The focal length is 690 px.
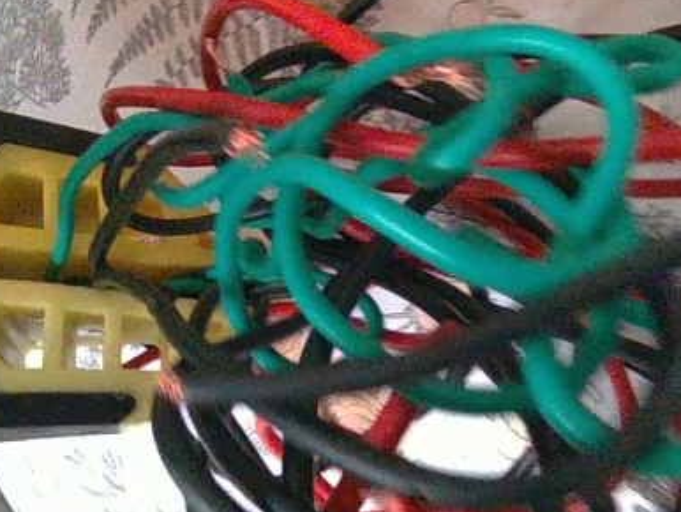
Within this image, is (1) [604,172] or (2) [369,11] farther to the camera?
(2) [369,11]

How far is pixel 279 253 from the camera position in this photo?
0.081m

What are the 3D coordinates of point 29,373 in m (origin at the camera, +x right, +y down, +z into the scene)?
(-0.053, 0.020, 0.113)

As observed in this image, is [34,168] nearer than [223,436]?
No

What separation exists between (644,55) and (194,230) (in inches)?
3.11

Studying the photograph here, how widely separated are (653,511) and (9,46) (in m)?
0.237

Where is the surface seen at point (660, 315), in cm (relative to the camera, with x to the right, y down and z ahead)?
(3.2, 0.6, 7.1)

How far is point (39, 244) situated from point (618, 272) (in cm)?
9.7

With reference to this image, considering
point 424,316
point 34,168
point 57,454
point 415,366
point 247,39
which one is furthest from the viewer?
point 57,454

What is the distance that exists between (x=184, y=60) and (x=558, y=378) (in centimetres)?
15.8

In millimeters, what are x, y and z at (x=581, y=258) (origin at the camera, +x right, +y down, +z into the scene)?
(23, 0, 67)

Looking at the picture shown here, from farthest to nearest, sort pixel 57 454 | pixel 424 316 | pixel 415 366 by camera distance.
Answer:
pixel 57 454 > pixel 424 316 > pixel 415 366

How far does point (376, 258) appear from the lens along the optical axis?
3.40 inches

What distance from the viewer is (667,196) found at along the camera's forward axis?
0.423ft

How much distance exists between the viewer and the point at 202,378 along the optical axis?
69 mm

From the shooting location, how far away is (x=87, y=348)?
0.127 meters

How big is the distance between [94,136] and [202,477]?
0.281 ft

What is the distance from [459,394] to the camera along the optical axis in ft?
0.243

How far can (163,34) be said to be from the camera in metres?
0.200

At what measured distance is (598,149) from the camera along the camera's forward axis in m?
0.081

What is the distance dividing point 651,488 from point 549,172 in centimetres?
7.9

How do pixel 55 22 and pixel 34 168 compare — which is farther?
pixel 55 22

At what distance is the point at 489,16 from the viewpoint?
6.03 inches
